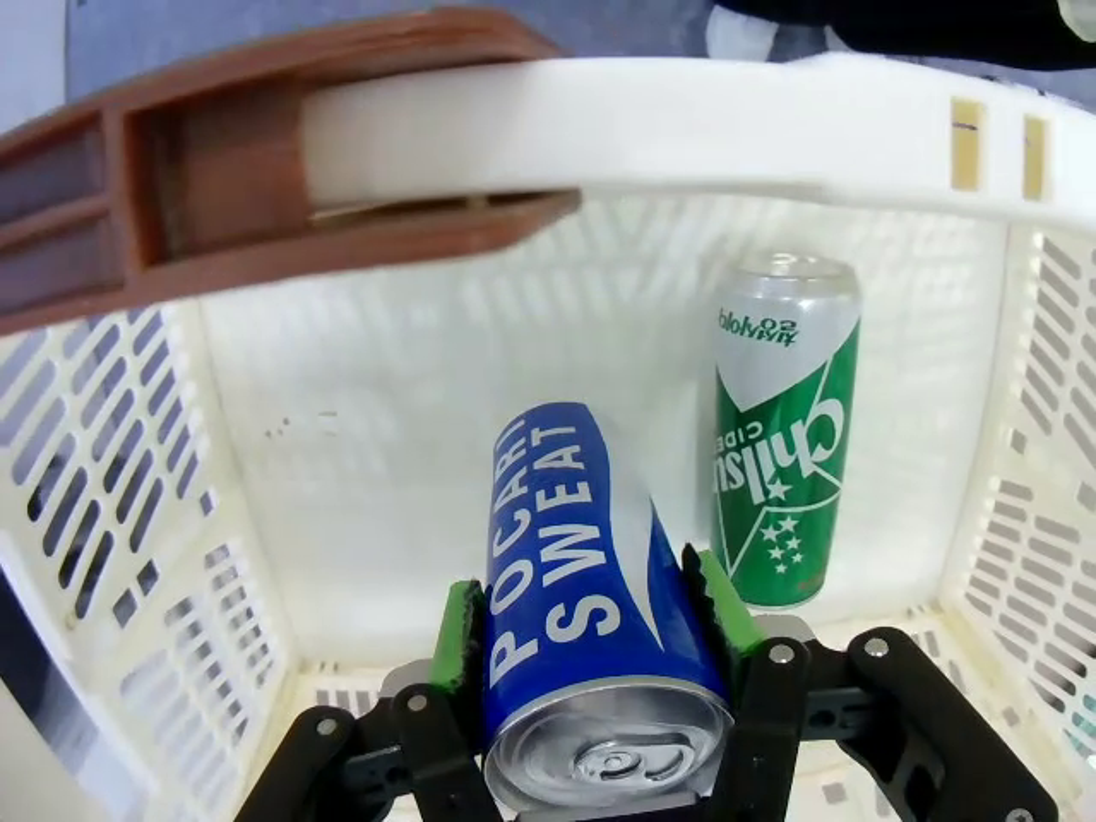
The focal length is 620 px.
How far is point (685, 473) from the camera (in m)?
0.264
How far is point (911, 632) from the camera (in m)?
0.289
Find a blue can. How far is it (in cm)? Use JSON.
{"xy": [574, 584], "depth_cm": 11.7}
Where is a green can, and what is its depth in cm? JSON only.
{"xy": [783, 452], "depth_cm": 20.5}
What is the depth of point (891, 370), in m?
0.245
